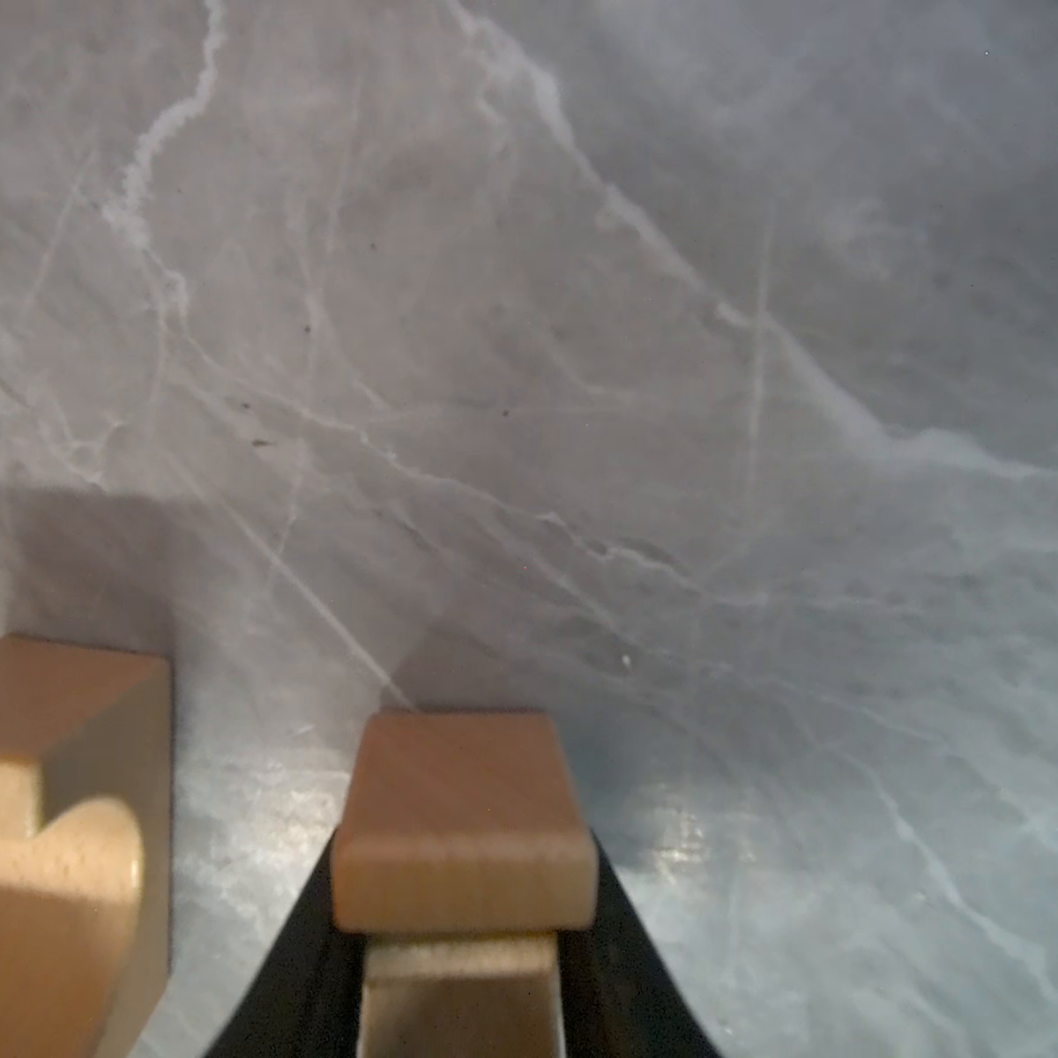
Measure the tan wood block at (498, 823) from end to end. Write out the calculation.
True size ~ 2.9 cm
Endpoints: (340, 823), (584, 823)
Size in the image = 584 - 340 = 244 px
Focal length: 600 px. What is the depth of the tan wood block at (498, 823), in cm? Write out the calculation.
Distance = focal length * true size / size in the image = 600 * 2.9 / 244 = 7.1 cm
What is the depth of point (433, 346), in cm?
8.7
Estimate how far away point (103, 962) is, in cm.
8.9
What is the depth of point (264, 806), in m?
0.100
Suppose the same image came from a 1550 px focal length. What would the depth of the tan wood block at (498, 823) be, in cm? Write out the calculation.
Distance = focal length * true size / size in the image = 1550 * 2.9 / 244 = 18.4 cm
